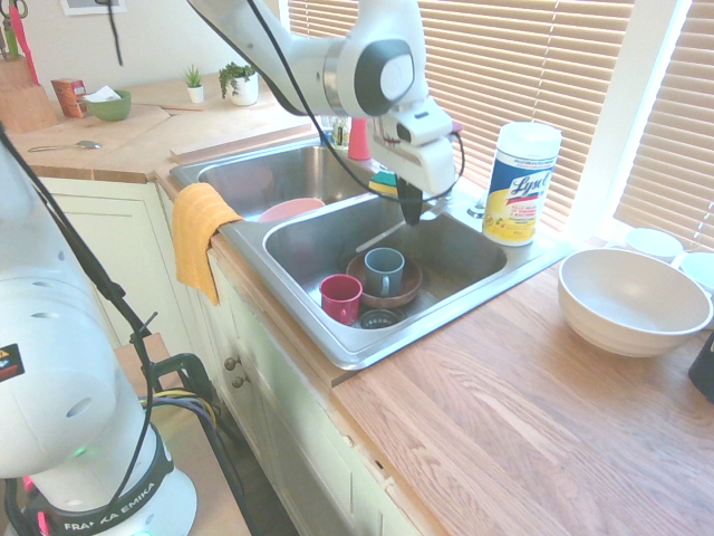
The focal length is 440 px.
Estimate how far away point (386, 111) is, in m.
0.532
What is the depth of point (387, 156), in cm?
70.8
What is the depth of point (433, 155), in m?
0.595
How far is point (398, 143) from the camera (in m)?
0.644
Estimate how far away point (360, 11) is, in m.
0.535
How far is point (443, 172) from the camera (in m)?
0.610
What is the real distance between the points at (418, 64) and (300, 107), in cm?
16.5
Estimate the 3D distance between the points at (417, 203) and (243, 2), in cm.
42.3
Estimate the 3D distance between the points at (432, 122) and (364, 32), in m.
0.145
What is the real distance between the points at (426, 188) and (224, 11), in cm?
34.5
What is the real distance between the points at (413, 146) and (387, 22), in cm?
15.2
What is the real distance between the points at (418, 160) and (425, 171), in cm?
2.7
